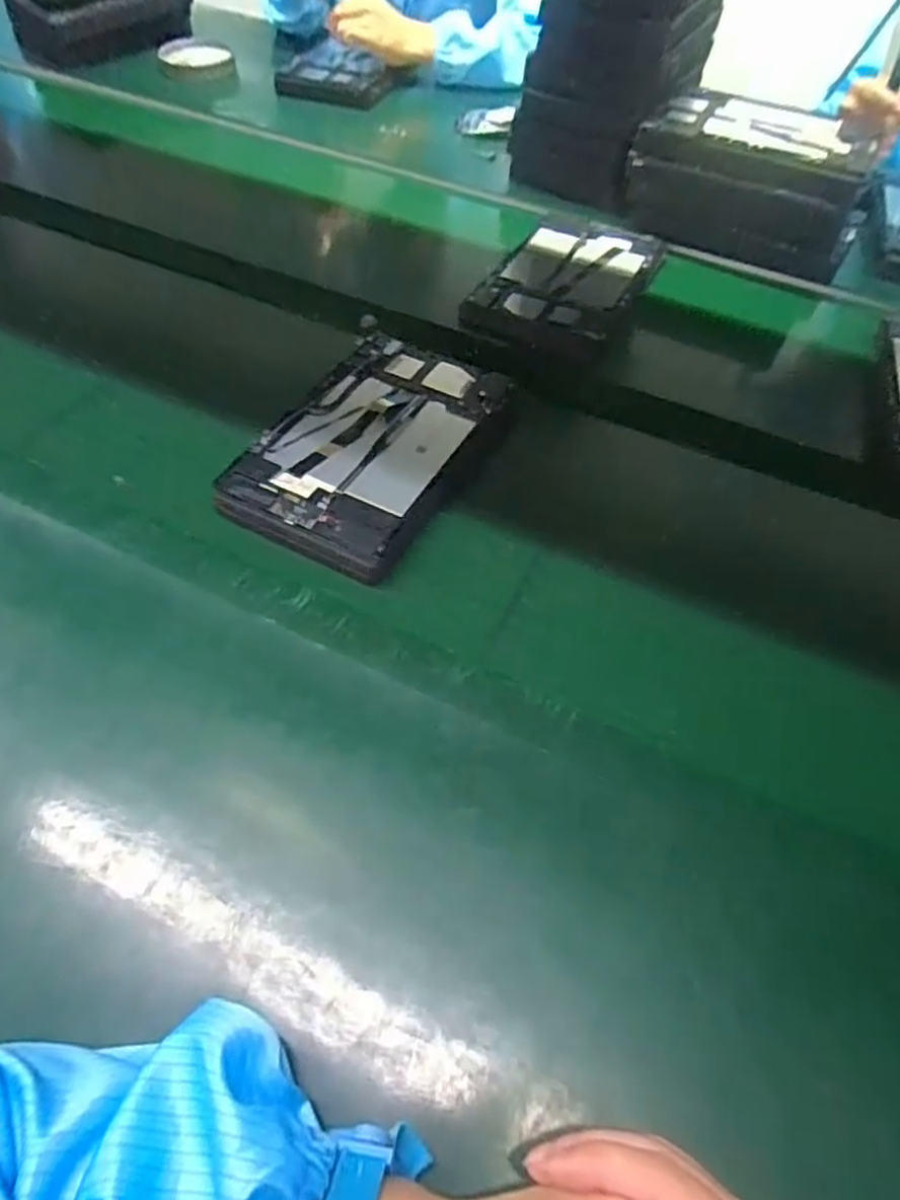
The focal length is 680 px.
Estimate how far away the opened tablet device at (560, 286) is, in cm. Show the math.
Edges: (459, 324), (663, 246)
Actual size: about 24.1 cm
Size in the image = sqrt((663 - 459)^2 + (324 - 246)^2) = 218 px
Depth = focal length * actual size / size in the image = 680 * 24.1 / 218 = 75.2 cm
